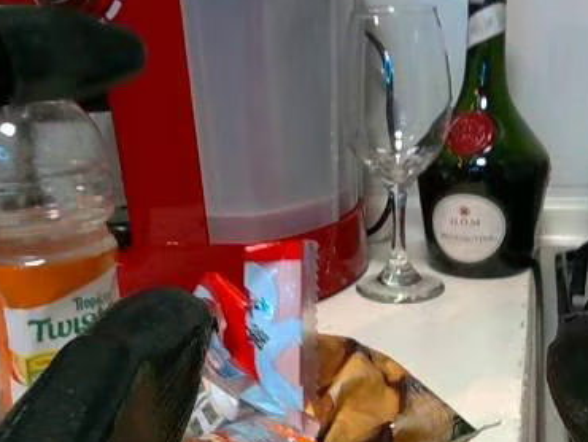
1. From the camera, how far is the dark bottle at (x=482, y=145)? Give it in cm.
45
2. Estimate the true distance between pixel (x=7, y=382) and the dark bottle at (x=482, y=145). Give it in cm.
34
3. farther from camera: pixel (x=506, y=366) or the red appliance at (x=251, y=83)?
red appliance at (x=251, y=83)
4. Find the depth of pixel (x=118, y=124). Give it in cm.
42
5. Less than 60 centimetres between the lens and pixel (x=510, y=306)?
yes
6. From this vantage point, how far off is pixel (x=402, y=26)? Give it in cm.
43
